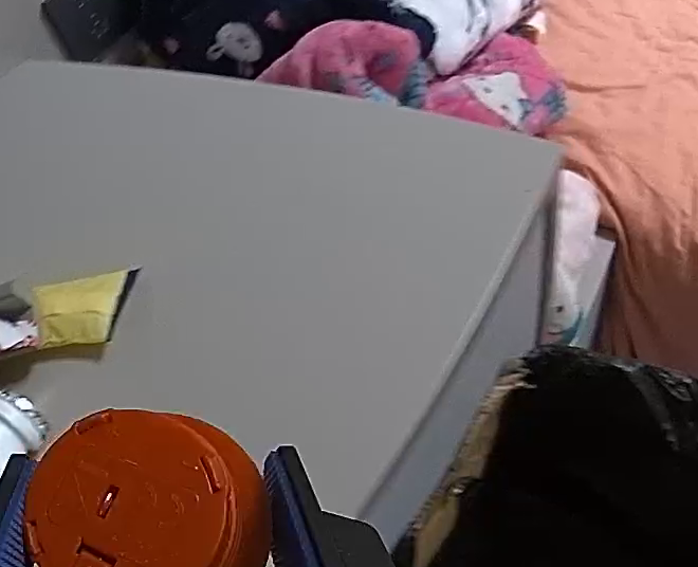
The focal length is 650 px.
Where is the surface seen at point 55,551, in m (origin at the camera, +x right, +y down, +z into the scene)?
(-0.045, 0.044, 0.091)

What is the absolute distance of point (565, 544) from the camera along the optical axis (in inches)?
16.97

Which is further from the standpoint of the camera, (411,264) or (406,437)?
(411,264)

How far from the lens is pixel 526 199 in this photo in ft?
1.003

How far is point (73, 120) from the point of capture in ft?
1.454

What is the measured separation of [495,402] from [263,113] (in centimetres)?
21.8

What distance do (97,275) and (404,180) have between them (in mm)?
165

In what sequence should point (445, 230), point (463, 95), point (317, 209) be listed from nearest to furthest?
point (445, 230), point (317, 209), point (463, 95)

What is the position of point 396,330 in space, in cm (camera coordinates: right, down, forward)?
(2.0, 1.9, 27.2)

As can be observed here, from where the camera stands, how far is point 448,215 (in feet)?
1.011

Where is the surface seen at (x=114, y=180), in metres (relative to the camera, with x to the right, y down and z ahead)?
(-0.143, -0.065, 0.381)

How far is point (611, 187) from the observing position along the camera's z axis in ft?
2.242

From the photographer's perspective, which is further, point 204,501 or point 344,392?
point 344,392

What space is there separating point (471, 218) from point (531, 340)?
141mm

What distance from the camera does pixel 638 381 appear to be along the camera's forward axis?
33.6 centimetres

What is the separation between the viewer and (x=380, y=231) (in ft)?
1.018

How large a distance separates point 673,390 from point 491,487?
134 mm

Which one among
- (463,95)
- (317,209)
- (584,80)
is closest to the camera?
(317,209)

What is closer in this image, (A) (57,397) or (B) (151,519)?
(B) (151,519)

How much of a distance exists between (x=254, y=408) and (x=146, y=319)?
0.079m

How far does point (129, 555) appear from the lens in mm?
92

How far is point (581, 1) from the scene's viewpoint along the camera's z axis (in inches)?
36.16

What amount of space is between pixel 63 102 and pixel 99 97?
0.123 feet
